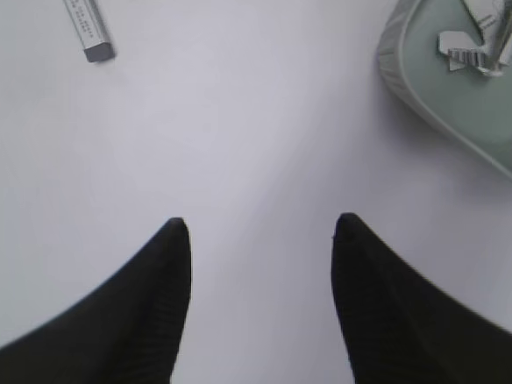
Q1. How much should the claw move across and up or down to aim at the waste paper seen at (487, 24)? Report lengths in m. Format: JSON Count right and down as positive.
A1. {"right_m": 0.144, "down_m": -0.037}

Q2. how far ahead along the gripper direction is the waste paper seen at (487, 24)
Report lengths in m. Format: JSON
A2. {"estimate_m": 0.181}

